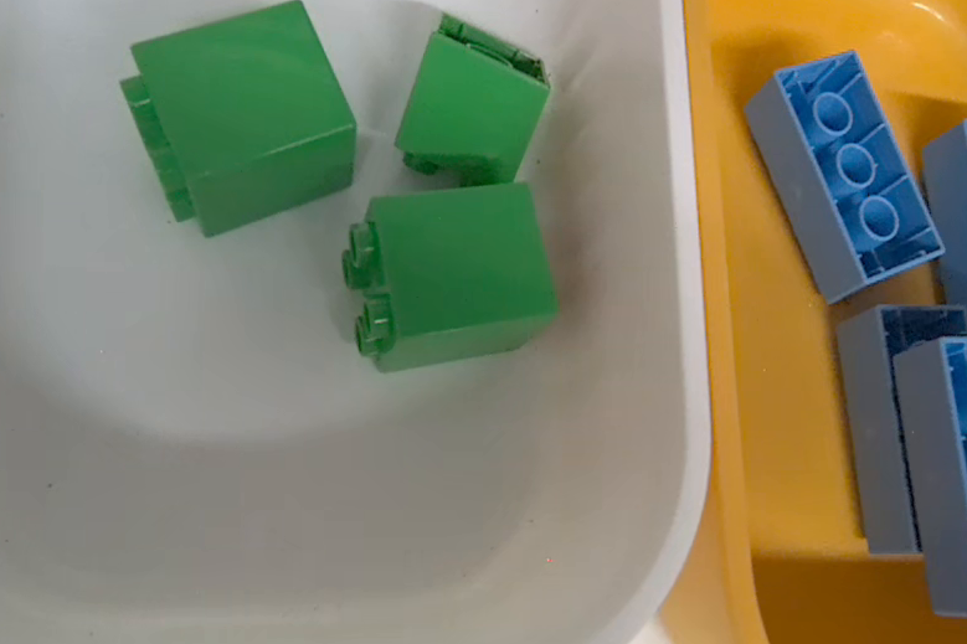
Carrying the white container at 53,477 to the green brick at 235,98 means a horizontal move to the right in the frame.
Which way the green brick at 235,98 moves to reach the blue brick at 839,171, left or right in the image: right.
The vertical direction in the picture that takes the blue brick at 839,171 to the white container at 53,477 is down.
